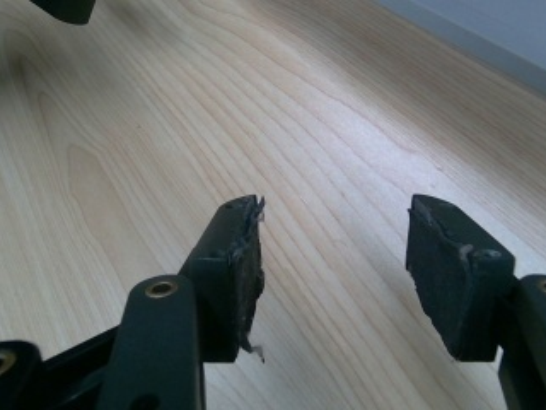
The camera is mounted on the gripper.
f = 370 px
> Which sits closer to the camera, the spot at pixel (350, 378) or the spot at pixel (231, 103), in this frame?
the spot at pixel (350, 378)
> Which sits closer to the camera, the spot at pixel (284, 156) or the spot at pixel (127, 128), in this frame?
the spot at pixel (284, 156)
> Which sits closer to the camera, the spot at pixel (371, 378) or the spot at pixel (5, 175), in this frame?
the spot at pixel (371, 378)
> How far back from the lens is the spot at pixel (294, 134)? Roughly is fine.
177 mm
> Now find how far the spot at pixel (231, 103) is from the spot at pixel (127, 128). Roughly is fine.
65 mm
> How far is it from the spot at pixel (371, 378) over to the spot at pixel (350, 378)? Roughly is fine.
7 mm
